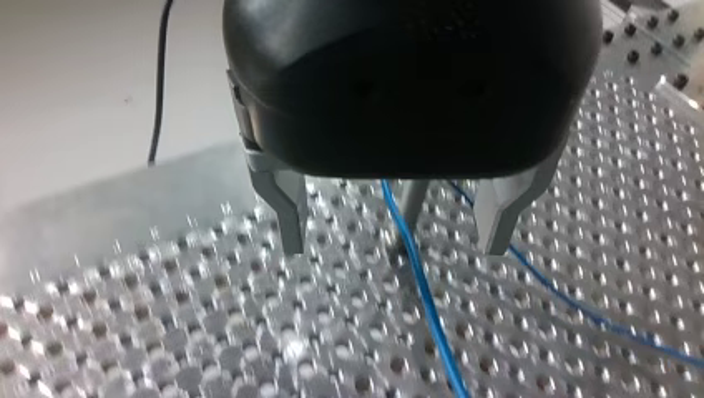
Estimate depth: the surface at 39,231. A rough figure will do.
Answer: Roughly 27cm from the viewpoint.
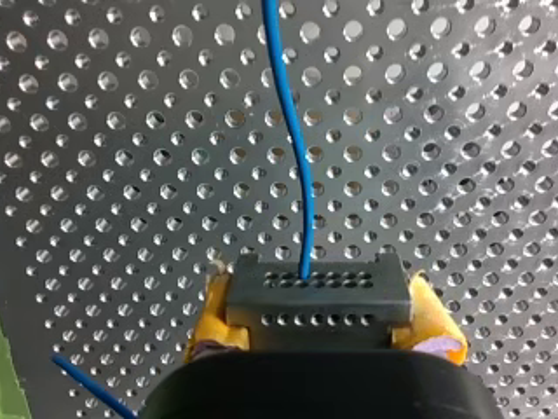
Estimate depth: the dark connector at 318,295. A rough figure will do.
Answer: Roughly 12cm from the viewpoint.
